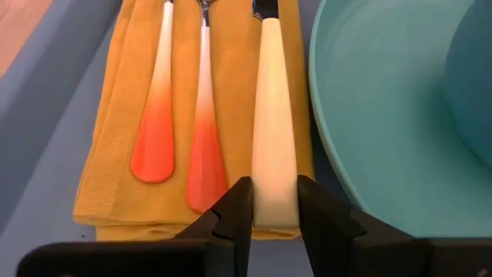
lateral offset of the yellow napkin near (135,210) from the gripper fingers in meters? A rough figure will do.
left by 0.06
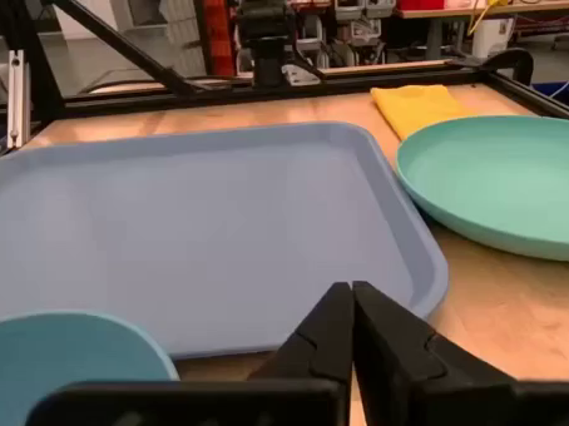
lateral offset of the tray near (188,233) from the gripper fingers in meters? A rough figure will do.
left by 0.12
